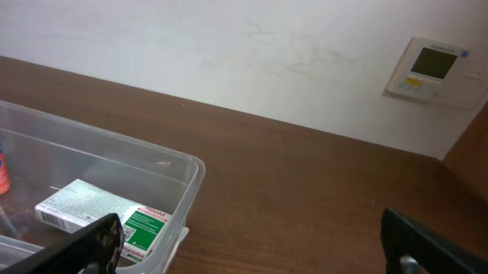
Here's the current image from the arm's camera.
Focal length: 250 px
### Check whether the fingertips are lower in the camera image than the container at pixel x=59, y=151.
Yes.

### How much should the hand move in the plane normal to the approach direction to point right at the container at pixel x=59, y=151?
Left 0.207 m, down 0.060 m.

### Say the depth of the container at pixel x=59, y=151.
0.278 m.

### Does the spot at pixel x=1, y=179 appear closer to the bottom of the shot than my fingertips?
No.

